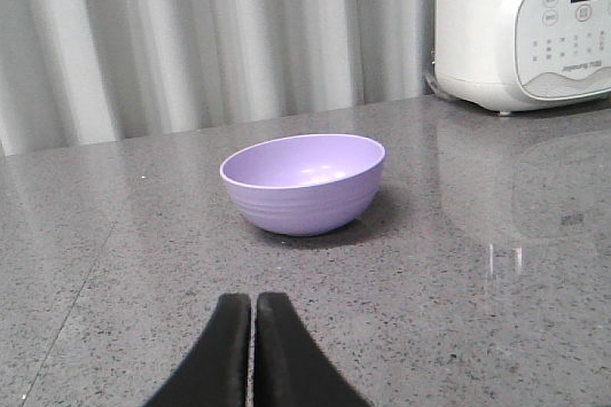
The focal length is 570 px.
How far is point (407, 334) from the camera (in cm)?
32.8
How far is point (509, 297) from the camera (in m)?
0.348
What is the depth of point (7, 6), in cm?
83.7
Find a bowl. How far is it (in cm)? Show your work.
Pixel: (291, 200)
Opposite edges: (225, 185), (378, 185)
Apparent span = 378 - 225 = 153 px
Physical span: about 11.7 cm
Distance = focal length * physical span / apparent span = 570 * 11.7 / 153 = 43.6 cm
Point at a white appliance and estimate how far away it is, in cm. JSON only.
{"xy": [527, 7], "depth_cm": 62.1}
